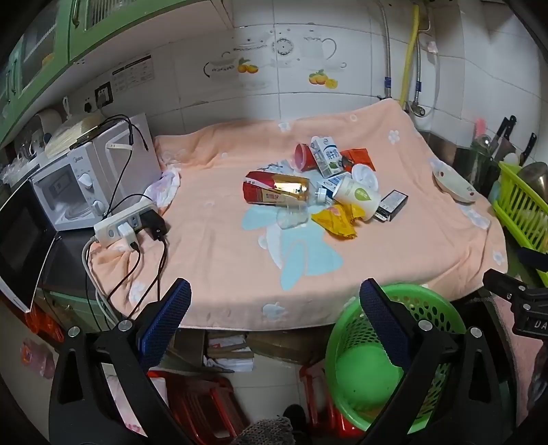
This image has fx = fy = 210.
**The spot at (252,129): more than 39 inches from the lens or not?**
No

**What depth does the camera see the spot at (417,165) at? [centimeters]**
53.8

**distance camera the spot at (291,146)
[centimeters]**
65.6

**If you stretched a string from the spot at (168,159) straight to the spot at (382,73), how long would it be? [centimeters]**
81.5

